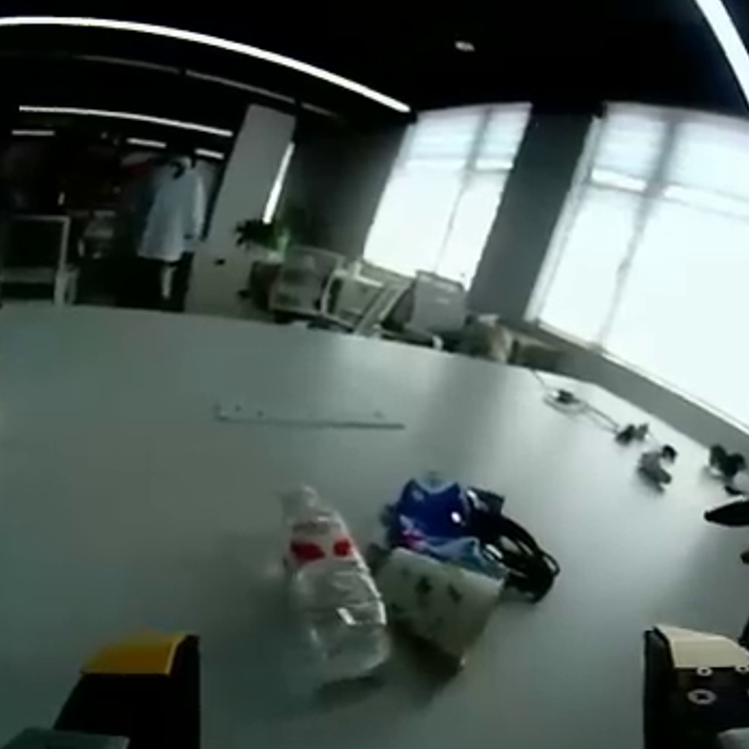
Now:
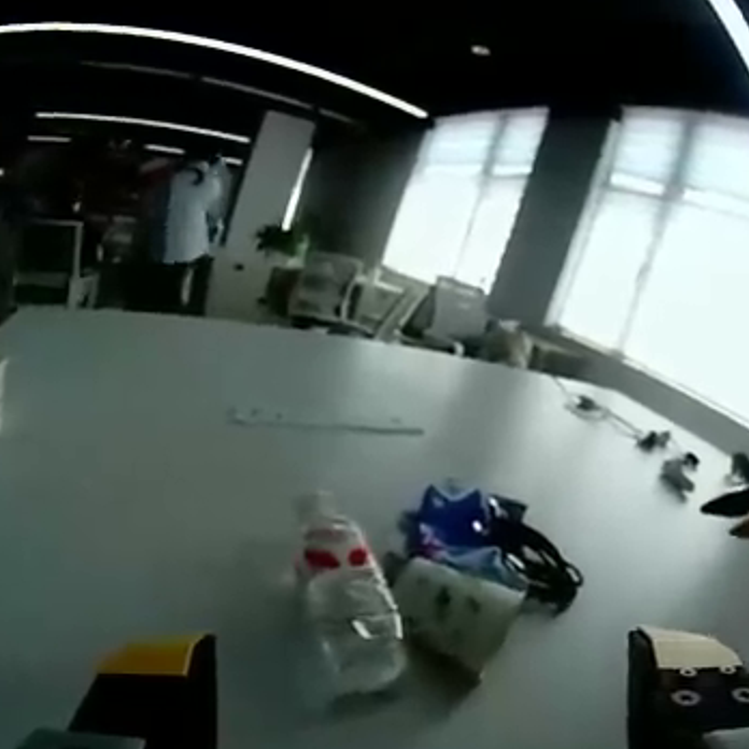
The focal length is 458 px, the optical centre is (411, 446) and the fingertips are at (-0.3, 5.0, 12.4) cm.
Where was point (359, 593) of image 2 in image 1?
[344, 583]
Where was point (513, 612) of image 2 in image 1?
[492, 600]
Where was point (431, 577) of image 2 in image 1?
[413, 568]
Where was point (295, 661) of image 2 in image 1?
[281, 650]
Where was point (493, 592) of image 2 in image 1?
[473, 582]
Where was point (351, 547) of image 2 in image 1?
[336, 539]
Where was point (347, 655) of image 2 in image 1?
[335, 643]
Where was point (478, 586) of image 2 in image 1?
[459, 575]
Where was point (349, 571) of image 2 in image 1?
[334, 562]
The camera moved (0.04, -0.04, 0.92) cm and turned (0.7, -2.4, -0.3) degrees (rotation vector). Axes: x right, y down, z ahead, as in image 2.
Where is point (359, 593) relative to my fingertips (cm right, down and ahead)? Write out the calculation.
Match in image 1: (344, 583)
Lens distortion: small
Corrected for the turn = (344, 583) rotated by (-0.7, 2.4, 0.3) degrees = (363, 588)
Shift in y = 588 - 593 = -5 px, too small to triangulate
Depth ≈ 27.5 cm
Right of the camera ≈ -3.2 cm
Down from the camera ≈ 9.2 cm
Offset = (right, down, depth) - fingertips = (-3.2, 9.2, 27.5) - (-0.3, 5.0, 12.4) = (-2.9, 4.2, 15.1) cm
Between the fingers? no
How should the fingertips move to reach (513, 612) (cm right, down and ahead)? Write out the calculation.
Match in image 1: (492, 600)
Lens distortion: small
Corrected for the turn = (492, 600) rotated by (-0.7, 2.4, 0.3) degrees = (511, 608)
Shift in y = 608 - 612 = -4 px, too small to triangulate
Depth ≈ 28.0 cm
Right of the camera ≈ 6.7 cm
Down from the camera ≈ 10.8 cm
Offset = (right, down, depth) - fingertips = (6.7, 10.8, 28.0) - (-0.3, 5.0, 12.4) = (7.0, 5.8, 15.6) cm
Between the fingers? no
